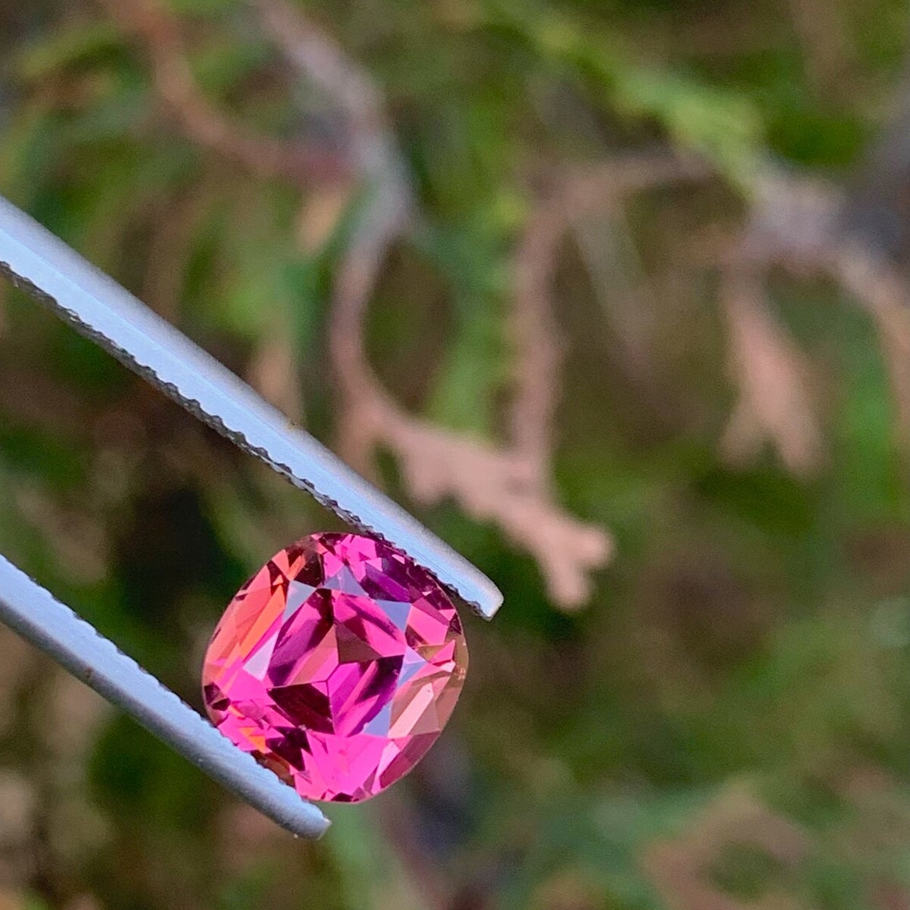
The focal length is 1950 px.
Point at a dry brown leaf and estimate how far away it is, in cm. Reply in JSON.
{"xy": [767, 383], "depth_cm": 13.7}
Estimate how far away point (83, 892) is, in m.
0.16
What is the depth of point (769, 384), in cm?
13.7
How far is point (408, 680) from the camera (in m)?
0.10
